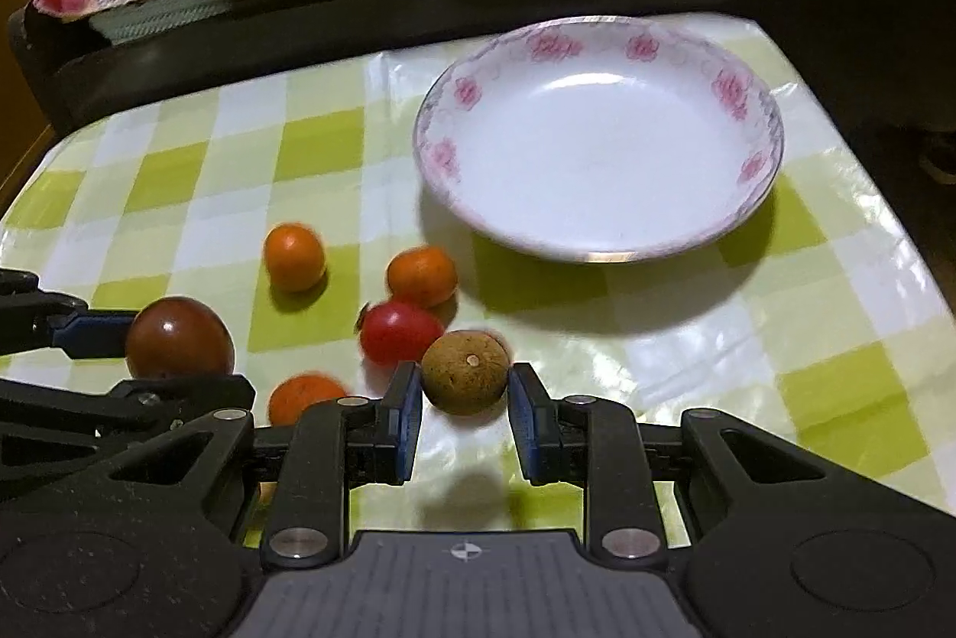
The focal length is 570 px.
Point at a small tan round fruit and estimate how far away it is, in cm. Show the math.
Location: (467, 371)
Opposite edges: (466, 330), (466, 416)
Apparent span = 416 - 330 = 86 px
Actual span ≈ 2.2 cm
Distance from the camera = focal length · actual span / apparent span = 570 · 2.2 / 86 = 14.6 cm
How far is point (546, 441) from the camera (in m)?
0.10
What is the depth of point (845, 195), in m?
0.25
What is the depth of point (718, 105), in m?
0.29
